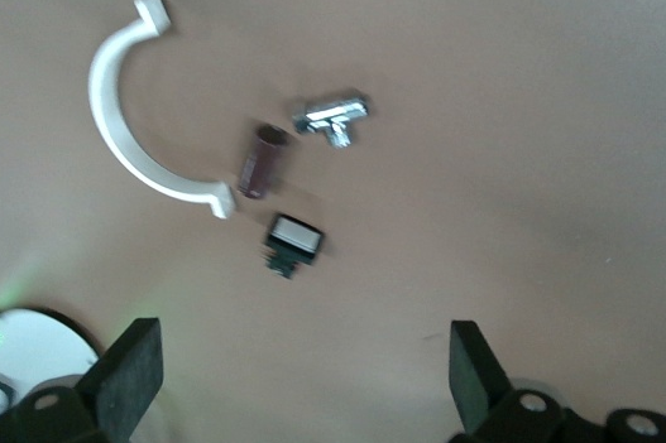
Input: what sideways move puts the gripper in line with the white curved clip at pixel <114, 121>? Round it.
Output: 7 in to the left.
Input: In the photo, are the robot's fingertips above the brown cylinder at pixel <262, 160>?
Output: No.
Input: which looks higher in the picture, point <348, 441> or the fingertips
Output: The fingertips.
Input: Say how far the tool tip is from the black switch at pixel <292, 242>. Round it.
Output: 11 in.
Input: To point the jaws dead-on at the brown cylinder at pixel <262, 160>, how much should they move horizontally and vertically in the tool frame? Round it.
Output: 2 in to the left / 2 in up.
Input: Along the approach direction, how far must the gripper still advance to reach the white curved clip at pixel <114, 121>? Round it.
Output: 11 in.
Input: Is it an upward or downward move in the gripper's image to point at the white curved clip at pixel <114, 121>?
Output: Up.
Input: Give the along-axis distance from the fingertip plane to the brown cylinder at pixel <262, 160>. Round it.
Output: 10 in.
